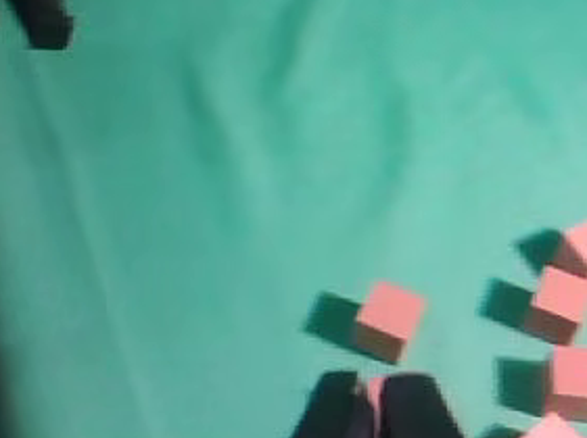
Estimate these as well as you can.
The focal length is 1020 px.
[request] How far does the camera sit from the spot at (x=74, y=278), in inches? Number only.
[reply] 23.8
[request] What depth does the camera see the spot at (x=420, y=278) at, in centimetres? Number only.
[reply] 61.4
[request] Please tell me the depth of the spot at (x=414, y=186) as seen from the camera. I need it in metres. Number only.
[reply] 0.657
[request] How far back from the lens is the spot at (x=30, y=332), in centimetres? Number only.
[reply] 58.4
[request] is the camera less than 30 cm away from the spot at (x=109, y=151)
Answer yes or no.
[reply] No.
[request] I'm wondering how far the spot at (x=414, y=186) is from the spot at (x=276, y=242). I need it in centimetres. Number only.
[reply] 10.0
